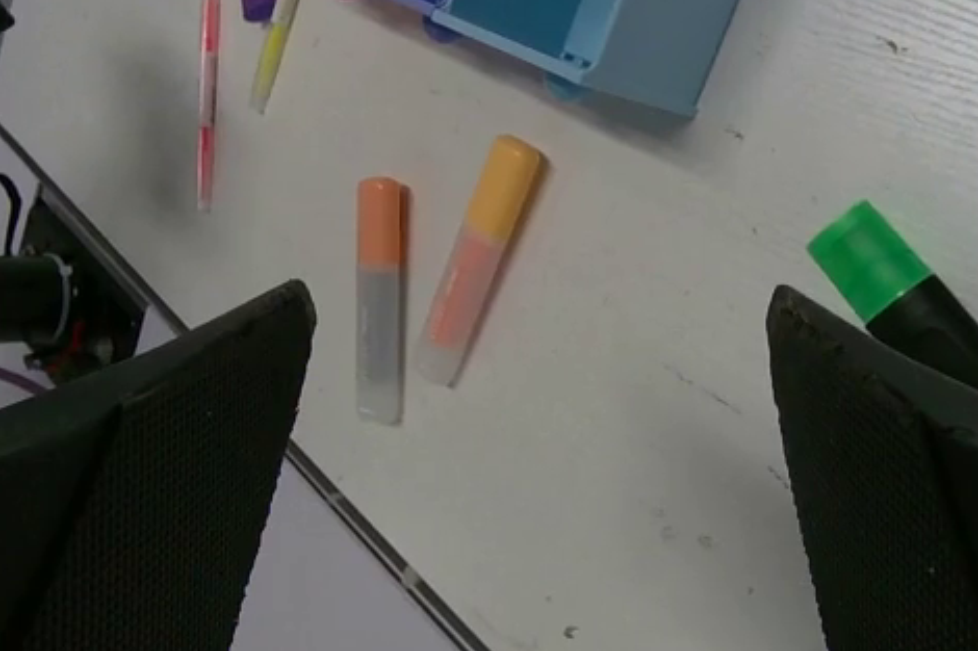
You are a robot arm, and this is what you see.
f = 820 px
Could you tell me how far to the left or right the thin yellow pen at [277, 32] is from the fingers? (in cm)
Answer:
Close to 16.9 centimetres left.
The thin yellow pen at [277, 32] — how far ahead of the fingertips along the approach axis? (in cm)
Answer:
Something like 30.0 centimetres.
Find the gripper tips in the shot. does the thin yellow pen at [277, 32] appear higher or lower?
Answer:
In the shot, the thin yellow pen at [277, 32] appears higher than the gripper tips.
